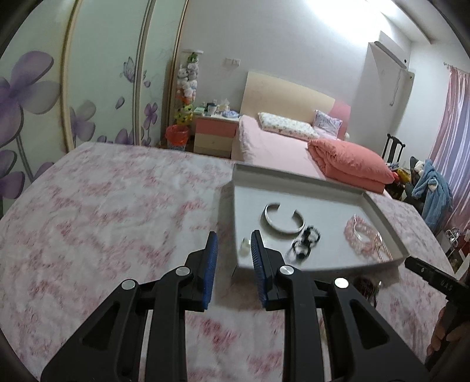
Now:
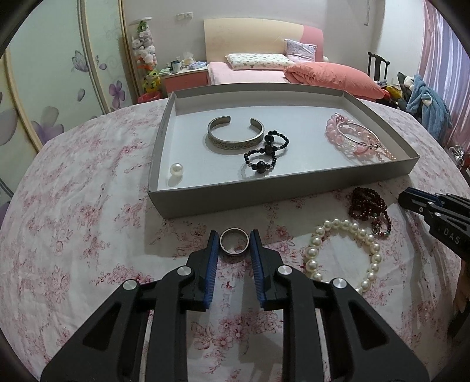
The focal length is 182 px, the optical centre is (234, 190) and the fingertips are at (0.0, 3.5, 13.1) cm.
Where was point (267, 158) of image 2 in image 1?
[304, 248]
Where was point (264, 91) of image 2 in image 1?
[304, 183]
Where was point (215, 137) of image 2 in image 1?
[270, 221]
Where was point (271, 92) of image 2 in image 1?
[309, 185]
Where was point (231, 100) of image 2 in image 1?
[279, 185]
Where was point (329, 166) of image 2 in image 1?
[343, 262]
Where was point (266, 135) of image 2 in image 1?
[306, 229]
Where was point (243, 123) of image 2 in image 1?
[288, 211]
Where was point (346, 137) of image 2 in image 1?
[359, 237]
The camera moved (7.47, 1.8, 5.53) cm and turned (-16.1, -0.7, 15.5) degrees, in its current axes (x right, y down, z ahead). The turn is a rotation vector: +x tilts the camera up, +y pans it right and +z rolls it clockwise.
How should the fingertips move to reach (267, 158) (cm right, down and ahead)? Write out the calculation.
Same point in image 1: (304, 248)
Lens distortion: too large to triangulate
Estimated depth ~ 17.9 cm
Right of the camera ~ 3.4 cm
Down from the camera ~ -3.2 cm
From the fingertips = (right, down, depth) - fingertips = (3.4, -3.2, 17.9) - (0.0, 3.5, 13.1) = (3.4, -6.7, 4.8) cm
Between the fingers? no
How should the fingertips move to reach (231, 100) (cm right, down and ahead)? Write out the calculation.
Same point in image 1: (279, 185)
Lens distortion: small
Corrected for the turn = (279, 185) rotated by (16.1, 0.7, -15.5) degrees = (274, 119)
Disparity in x = 274 - 231 = 43 px
Pixels from centre = 274 - 234 = 40 px
Depth = (focal length * move right - pixels from centre * move ahead) / disparity = (182 * 7.47 - 40 * 5.53) / 43 = (1359.54 - 221.2) / 43 = 1138.34 / 43 = 26.5 cm
Right of the camera ~ -0.4 cm
Down from the camera ~ -14.5 cm
From the fingertips = (right, down, depth) - fingertips = (-0.4, -14.5, 26.5) - (0.0, 3.5, 13.1) = (-0.4, -18.0, 13.4) cm
Between the fingers? no
